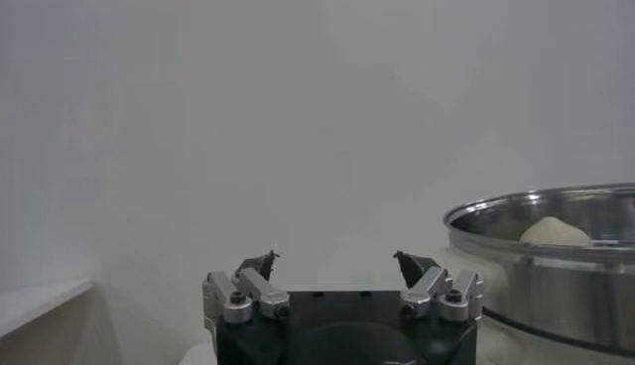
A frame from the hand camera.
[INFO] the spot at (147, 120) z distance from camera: 595 mm
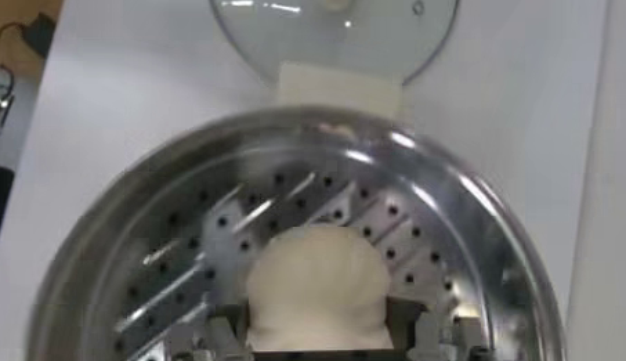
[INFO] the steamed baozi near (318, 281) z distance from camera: 218 mm
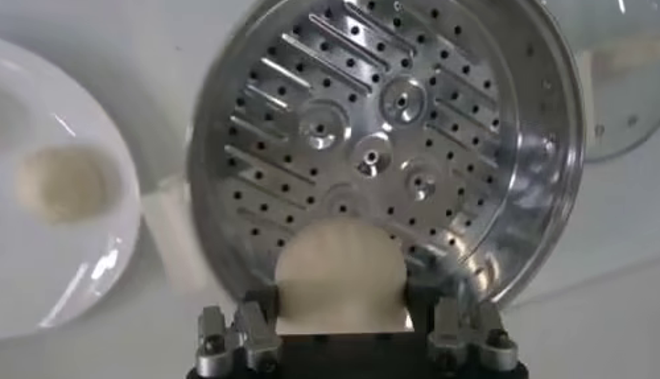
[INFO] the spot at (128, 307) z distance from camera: 518 mm
